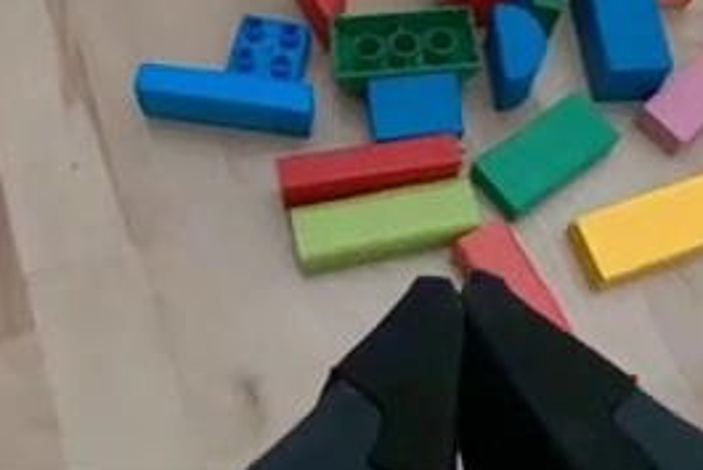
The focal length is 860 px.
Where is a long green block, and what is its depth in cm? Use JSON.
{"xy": [362, 229], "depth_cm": 34.8}
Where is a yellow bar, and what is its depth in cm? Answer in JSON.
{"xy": [661, 227], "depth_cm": 35.4}
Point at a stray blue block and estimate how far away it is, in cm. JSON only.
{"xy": [616, 3], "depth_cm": 38.3}
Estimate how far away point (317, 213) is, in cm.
35.0
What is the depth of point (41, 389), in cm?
33.2
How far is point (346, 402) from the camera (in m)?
0.069
